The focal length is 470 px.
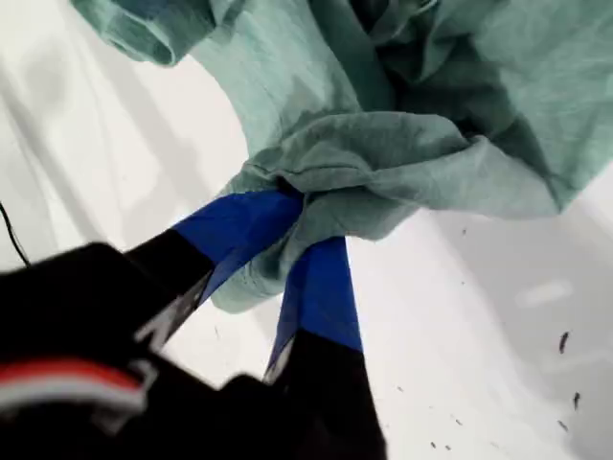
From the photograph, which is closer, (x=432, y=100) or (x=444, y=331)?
(x=432, y=100)

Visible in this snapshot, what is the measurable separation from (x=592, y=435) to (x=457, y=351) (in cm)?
7.3

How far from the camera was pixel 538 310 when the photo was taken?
0.223 m

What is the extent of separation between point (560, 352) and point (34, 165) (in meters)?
0.451

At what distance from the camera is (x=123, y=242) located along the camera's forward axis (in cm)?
41.8

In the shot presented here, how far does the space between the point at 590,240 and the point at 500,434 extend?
0.415 ft

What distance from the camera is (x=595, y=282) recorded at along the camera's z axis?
20.5cm

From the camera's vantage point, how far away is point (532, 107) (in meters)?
0.175

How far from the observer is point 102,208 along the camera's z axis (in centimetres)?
41.3

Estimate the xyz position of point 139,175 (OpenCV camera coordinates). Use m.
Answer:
(-0.126, -0.042, 0.363)

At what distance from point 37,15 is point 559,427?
0.438m

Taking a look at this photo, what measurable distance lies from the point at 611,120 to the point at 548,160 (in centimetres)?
2.4

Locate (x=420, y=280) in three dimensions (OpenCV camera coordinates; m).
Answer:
(0.062, 0.026, 0.249)

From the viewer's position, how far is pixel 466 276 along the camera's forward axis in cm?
23.5

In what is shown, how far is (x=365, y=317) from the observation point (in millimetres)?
280

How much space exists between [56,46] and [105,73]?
5.9 cm

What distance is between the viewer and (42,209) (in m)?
0.475

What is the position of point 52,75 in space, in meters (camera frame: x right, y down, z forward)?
(-0.199, -0.123, 0.375)

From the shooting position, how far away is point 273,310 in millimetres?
327

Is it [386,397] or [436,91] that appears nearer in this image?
[436,91]

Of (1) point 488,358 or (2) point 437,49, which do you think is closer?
(2) point 437,49

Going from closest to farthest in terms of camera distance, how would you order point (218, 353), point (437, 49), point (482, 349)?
point (437, 49) < point (482, 349) < point (218, 353)

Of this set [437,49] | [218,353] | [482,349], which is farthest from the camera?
[218,353]
